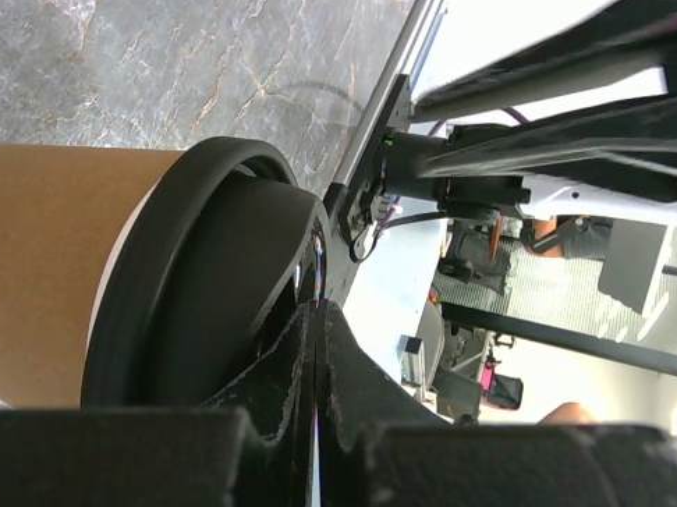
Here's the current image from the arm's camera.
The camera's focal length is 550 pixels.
Query: Find the distance between the point at (x=326, y=124) and the camera. (Unit: metres)
Result: Around 0.416 m
Query: From this vantage point, how far off is the point at (x=188, y=364)? (Unit: metres)
Result: Around 0.094 m
Query: So how far away from us is the point at (x=208, y=201) in this picture? (Unit: metres)
Result: Around 0.104 m
Query: Distance of the point at (x=257, y=268) from the lens? (Unit: metres)
Result: Around 0.100 m
Query: Estimate, in the real 3D scene, the distance from the point at (x=257, y=268) to the point at (x=243, y=309). (Unit: metres)
Result: Around 0.008 m
